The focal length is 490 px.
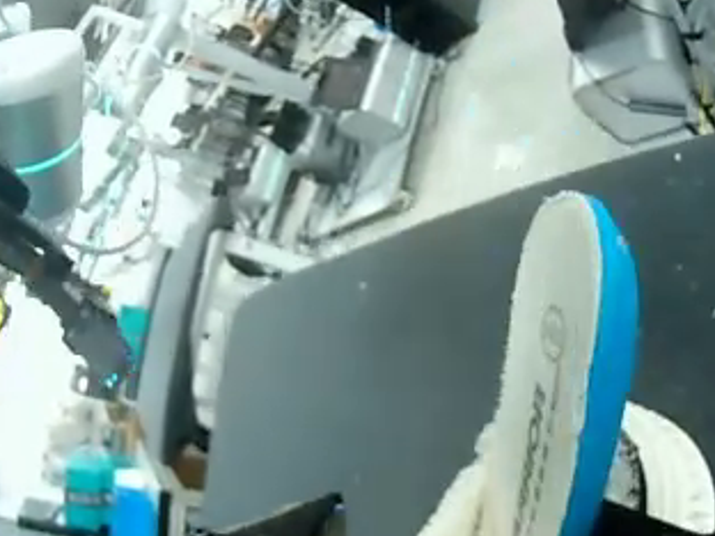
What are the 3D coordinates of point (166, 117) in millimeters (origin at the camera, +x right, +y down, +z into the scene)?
(-1539, -1192, 3492)

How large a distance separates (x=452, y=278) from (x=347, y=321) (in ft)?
0.382

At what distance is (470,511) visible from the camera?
0.134m

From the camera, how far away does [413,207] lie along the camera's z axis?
5.904ft

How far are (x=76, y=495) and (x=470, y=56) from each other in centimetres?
231.6

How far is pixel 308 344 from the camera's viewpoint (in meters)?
0.408

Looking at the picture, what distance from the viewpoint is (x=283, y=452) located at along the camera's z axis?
1.292ft

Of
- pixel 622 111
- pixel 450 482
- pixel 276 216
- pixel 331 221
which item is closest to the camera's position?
pixel 450 482

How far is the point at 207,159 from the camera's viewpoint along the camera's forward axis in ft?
11.640

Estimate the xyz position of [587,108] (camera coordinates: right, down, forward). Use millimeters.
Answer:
(434, -329, 844)

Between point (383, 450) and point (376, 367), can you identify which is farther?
point (376, 367)

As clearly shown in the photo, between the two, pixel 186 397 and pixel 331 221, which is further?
pixel 331 221

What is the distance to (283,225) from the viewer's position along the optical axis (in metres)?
3.060

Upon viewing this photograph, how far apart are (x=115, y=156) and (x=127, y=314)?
1.028m

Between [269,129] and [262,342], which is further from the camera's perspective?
[269,129]

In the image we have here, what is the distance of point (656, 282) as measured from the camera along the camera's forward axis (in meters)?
0.155

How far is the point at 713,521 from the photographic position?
10.2cm

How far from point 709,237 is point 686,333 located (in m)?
0.037

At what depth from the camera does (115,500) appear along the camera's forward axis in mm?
1148

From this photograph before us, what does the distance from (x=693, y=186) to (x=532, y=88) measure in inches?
57.19

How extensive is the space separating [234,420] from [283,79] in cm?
173.7

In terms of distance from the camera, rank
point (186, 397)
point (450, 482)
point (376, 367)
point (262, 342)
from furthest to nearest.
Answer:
point (186, 397)
point (262, 342)
point (376, 367)
point (450, 482)

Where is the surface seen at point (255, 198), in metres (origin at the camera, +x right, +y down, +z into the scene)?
(-0.665, -0.454, 3.070)
